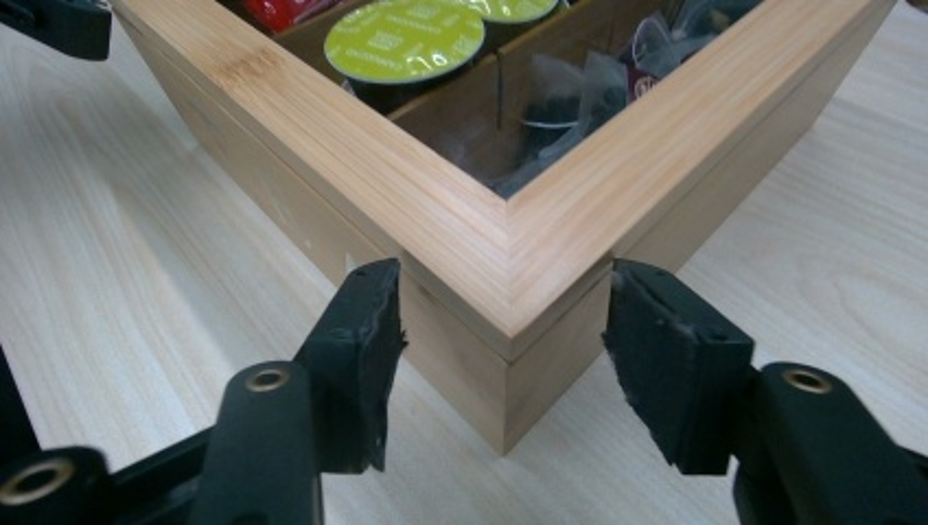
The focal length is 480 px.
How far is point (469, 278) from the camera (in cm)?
8.3
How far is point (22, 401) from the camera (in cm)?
17.6
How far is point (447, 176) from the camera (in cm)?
10.9
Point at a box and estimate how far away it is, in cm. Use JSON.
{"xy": [368, 200], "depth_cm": 10.1}
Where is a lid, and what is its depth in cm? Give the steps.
Position in the image: (397, 42)
Endpoints: (325, 42), (482, 42)
Span in pixels = 482 - 325 = 157 px
Real span ~ 5.3 cm
Distance from the camera = focal length * real span / span in pixels = 480 * 5.3 / 157 = 16.2 cm
